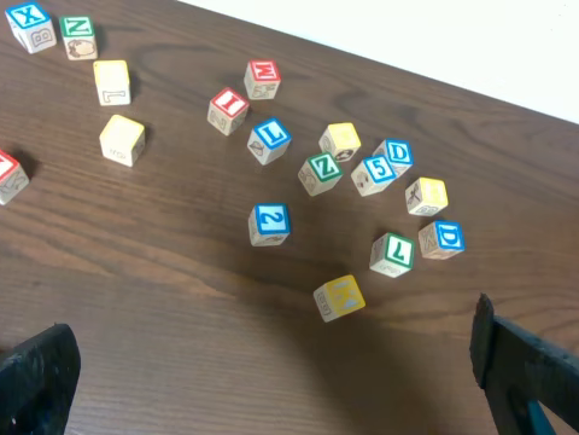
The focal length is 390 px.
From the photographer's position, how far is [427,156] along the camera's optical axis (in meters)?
0.49

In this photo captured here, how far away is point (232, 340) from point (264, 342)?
2.9 centimetres

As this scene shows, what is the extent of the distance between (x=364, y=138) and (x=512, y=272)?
0.742ft

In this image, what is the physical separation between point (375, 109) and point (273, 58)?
143 millimetres

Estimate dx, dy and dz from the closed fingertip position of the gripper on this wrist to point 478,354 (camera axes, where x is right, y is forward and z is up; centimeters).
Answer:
(5.0, 0.1, 0.2)

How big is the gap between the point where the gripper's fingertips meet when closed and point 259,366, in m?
0.25

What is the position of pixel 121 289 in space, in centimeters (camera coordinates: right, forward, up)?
(-14.1, 32.0, -6.0)

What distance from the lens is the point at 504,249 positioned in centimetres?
46.5

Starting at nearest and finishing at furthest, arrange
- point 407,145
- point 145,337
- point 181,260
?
point 145,337, point 181,260, point 407,145

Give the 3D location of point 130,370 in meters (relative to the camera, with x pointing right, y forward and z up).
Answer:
(-0.124, 0.298, -0.119)

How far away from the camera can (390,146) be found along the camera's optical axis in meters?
0.43

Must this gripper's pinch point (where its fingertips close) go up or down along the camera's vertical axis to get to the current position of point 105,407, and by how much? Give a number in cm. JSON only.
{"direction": "down", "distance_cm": 10.7}

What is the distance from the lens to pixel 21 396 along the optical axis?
69 mm

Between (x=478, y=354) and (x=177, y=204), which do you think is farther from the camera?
(x=177, y=204)

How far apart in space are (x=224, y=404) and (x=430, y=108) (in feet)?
1.44

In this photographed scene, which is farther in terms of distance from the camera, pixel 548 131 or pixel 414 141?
pixel 548 131

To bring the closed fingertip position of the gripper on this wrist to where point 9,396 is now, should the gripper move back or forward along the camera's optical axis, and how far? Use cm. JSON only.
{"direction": "back", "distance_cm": 2.8}

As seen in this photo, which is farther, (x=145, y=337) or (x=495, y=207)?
(x=495, y=207)

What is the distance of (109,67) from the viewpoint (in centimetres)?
36.8

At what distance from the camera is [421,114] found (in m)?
0.52

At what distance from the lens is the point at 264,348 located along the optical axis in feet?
1.10

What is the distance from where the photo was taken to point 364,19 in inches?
19.18

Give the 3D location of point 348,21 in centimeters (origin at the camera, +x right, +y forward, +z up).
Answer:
(7.3, 49.1, 24.5)

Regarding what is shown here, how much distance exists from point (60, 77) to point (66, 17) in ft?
0.20

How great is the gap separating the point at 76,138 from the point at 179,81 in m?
0.13

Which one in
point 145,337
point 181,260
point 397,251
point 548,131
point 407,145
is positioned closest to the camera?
point 145,337

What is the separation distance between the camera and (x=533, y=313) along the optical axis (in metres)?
0.44
